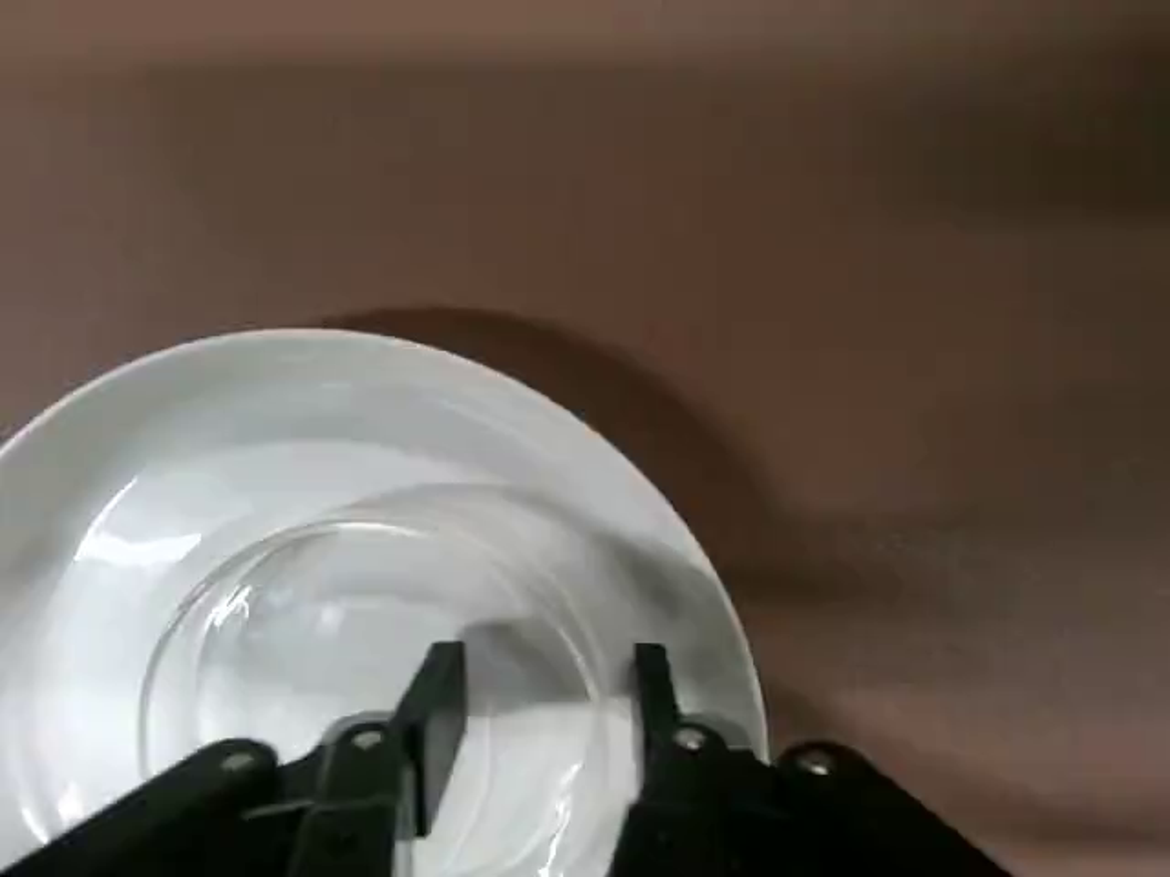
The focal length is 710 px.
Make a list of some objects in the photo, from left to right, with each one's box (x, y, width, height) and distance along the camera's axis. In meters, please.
white plate: [0, 331, 766, 546], 0.153 m
clear glass bowl: [139, 488, 473, 387], 0.158 m

